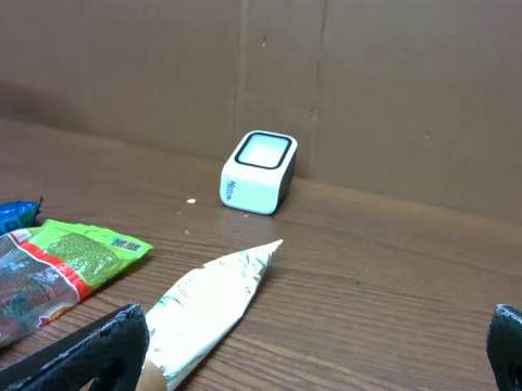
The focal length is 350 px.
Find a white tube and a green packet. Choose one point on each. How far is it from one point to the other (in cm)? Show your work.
White tube: at (199, 310), depth ≈ 29.4 cm
Green packet: at (39, 269), depth ≈ 31.6 cm
Difference in the image plane ≈ 15.6 cm
Depth difference = 31.6 − 29.4 = 2.2 cm
Straight-line distance = √(difference in the image plane² + depth difference²) = √(15.6² + 2.2²) = 15.8 cm
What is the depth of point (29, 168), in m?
0.570
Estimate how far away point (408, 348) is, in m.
0.327
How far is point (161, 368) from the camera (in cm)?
23.9
